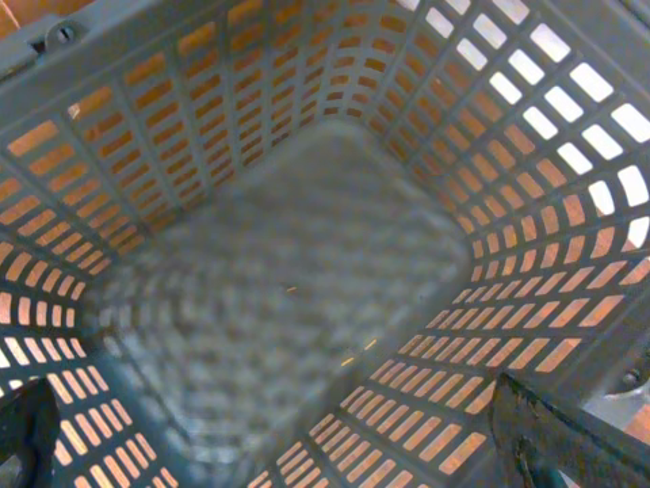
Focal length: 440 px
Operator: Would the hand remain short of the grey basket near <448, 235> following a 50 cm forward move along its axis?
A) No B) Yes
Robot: A)
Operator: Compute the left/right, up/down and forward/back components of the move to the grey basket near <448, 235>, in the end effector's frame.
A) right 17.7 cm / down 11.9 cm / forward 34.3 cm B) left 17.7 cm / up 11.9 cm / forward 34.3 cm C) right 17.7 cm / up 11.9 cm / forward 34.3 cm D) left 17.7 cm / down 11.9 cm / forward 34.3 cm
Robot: A)
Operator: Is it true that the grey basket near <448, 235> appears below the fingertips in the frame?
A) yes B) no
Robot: B)
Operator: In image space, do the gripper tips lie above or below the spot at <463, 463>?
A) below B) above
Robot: B)
